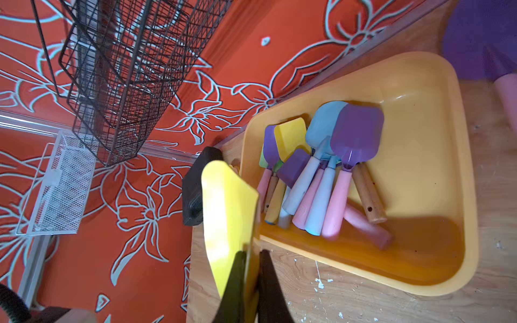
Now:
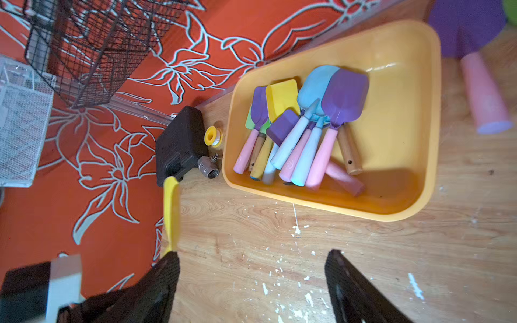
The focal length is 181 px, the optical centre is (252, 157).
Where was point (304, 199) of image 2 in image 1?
[322, 253]
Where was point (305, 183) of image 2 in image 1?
[321, 233]
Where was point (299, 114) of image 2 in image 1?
[310, 152]
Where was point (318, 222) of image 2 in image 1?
[343, 277]
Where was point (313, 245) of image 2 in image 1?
[340, 305]
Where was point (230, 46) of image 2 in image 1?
[239, 91]
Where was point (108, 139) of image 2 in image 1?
[141, 182]
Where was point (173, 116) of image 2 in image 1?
[197, 155]
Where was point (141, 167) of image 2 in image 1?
[170, 205]
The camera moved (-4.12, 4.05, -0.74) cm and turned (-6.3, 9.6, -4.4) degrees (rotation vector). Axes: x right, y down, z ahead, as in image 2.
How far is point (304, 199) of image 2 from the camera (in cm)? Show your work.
Same point in image 1: (322, 253)
Lens distortion: small, but non-square pixels can throw off triangulation
Estimated depth: about 29.0 cm
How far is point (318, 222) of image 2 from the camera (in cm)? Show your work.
Same point in image 1: (343, 277)
Lens distortion: small, but non-square pixels can throw off triangulation
Estimated depth: about 33.4 cm
